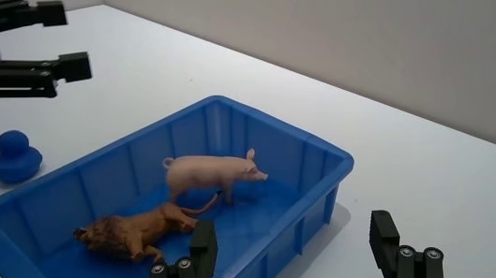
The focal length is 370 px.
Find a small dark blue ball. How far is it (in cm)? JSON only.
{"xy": [14, 157], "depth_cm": 36.7}
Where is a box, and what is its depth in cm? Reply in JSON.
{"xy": [293, 145], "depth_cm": 35.6}
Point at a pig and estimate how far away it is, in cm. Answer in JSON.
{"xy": [214, 174], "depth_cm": 34.1}
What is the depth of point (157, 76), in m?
0.585
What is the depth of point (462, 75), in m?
0.471
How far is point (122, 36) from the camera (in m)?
0.707
